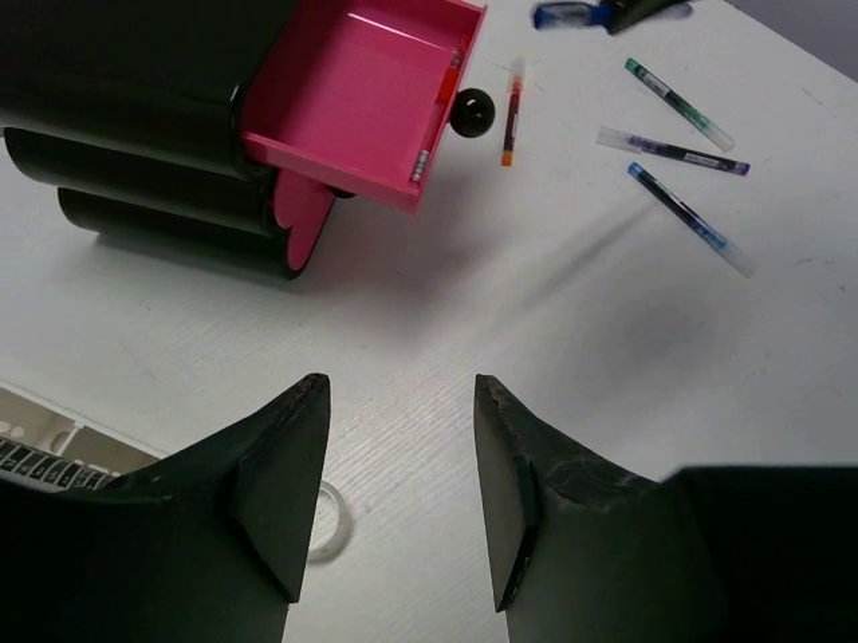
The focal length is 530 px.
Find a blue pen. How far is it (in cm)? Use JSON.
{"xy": [689, 217], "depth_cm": 46.4}
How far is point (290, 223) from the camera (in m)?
0.374
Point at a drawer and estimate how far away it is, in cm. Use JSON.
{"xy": [346, 103], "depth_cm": 34.5}
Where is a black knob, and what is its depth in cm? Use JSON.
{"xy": [472, 114], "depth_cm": 32.9}
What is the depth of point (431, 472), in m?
0.374
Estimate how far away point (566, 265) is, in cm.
44.7
